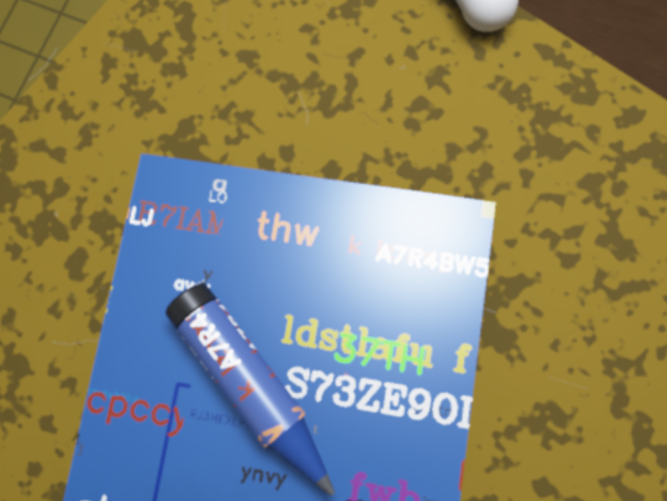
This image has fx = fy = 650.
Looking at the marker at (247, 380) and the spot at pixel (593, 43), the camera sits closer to the marker at (247, 380).
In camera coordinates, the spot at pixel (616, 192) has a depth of 0.272 meters.
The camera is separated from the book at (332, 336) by 0.248 meters.
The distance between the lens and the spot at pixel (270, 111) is 0.284 meters.
